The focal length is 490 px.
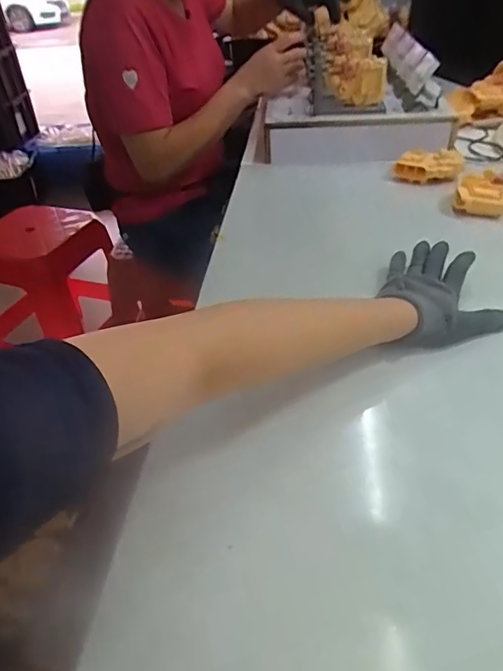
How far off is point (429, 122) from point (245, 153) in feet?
1.067

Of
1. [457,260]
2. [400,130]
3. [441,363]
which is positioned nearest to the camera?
[441,363]

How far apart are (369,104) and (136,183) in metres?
0.502

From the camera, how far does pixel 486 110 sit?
96.7 cm

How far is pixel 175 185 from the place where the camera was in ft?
3.368

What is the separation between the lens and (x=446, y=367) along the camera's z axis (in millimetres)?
451

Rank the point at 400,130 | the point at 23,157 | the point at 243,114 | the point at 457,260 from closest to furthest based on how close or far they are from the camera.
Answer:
1. the point at 457,260
2. the point at 400,130
3. the point at 243,114
4. the point at 23,157

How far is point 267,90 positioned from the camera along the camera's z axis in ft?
3.021

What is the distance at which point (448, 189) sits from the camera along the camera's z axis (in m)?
0.727

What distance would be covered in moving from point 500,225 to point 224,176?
578 millimetres

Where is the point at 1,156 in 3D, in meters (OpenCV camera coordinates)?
(-1.273, -0.910, 2.486)

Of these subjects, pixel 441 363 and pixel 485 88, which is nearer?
pixel 441 363

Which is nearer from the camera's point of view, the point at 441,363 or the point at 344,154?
the point at 441,363

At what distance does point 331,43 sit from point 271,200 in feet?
1.098

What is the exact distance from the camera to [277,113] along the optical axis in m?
0.857

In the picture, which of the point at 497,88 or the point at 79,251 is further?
the point at 79,251

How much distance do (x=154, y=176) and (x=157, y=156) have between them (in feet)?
0.198

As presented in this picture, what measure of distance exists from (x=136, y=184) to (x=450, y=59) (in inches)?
40.61

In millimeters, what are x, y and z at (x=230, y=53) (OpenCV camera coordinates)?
(-56, -759, 1316)

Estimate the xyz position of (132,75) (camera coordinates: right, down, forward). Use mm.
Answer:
(-197, -430, 810)

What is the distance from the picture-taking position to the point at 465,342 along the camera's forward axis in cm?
46.9

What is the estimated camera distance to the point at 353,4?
4.139 ft

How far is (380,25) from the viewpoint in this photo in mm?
1253
